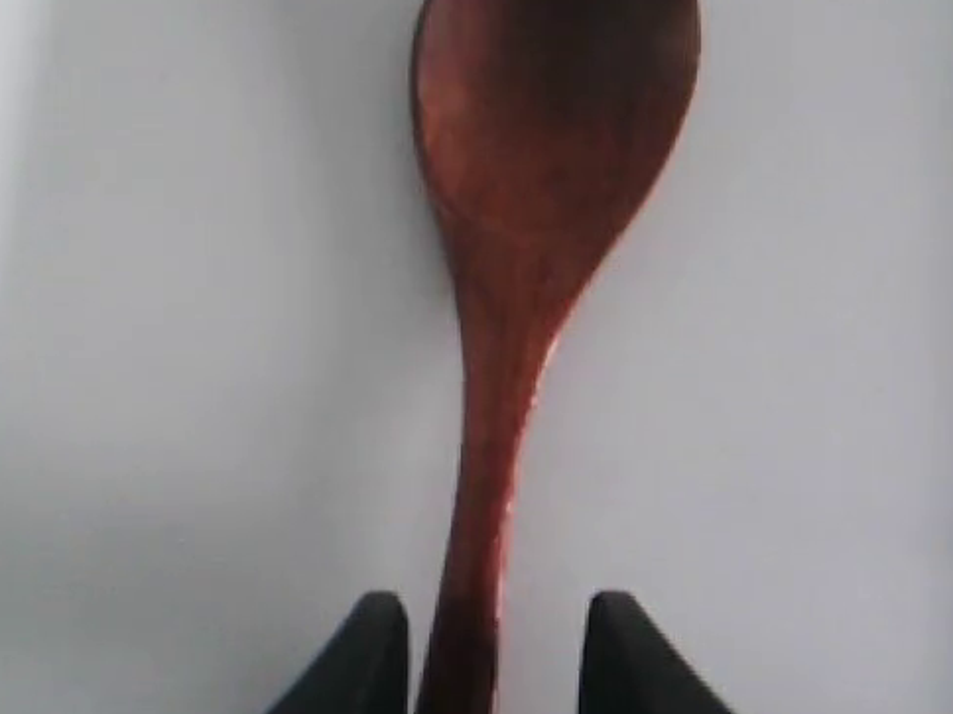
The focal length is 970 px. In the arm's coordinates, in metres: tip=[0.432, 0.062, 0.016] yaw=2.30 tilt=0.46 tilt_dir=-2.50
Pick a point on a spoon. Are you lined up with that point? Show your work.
Spoon: at (530, 211)
Where the gripper would land: (499, 656)
Offset right in the picture ≈ 0.003 m
Offset up in the picture ≈ 0.060 m
Picture right, in the arm's axes = (cos(yaw), sin(yaw)) = (cos(2.30), sin(2.30)) = (-0.666, 0.746)
Picture up, in the arm's axes = (-sin(yaw), cos(yaw)) = (-0.746, -0.666)
Move = offset right * picture right + offset up * picture up = 0.003 * (-0.666, 0.746) + 0.060 * (-0.746, -0.666) = (-0.047, -0.038) m
Target = tip + move = (0.432, 0.062) + (-0.047, -0.038) = (0.385, 0.024) m
Distance to move = sqrt((-0.047)^2 + (-0.038)^2) = 0.060 m
Lined up (within 0.02 m)? 0.060 >= 0.02, so no
